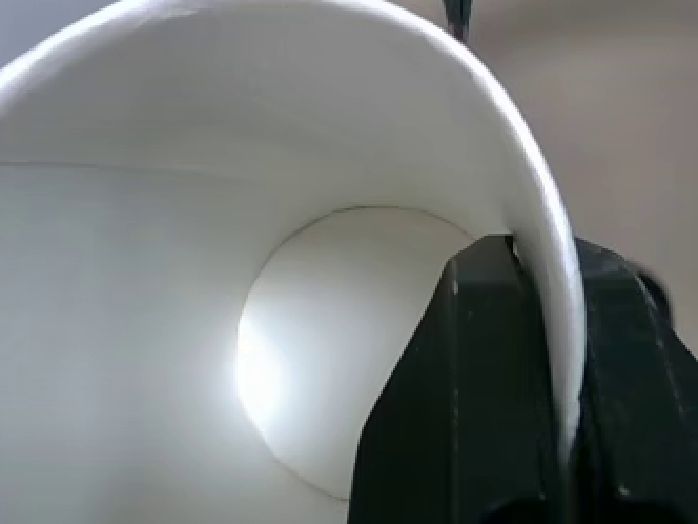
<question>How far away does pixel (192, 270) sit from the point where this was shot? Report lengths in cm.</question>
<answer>12.6 cm</answer>
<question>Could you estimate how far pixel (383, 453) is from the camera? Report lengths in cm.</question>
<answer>6.1 cm</answer>
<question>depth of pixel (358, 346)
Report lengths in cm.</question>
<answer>13.6 cm</answer>
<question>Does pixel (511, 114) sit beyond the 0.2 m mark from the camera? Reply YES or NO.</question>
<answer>NO</answer>
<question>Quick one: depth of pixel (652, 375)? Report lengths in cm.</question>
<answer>6.2 cm</answer>
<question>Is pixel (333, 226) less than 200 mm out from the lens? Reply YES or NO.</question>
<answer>YES</answer>
